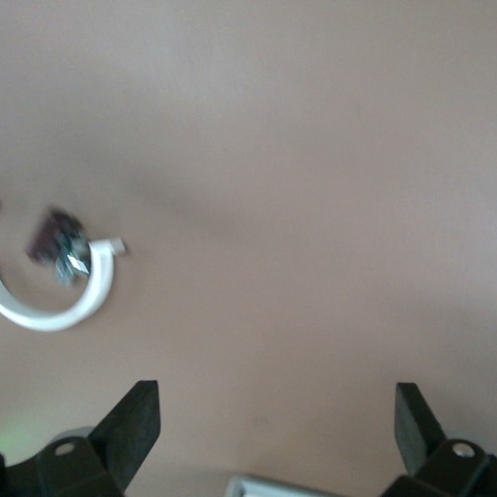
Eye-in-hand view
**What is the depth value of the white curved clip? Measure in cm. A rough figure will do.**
48 centimetres

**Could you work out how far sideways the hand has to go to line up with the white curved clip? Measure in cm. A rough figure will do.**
left: 31 centimetres

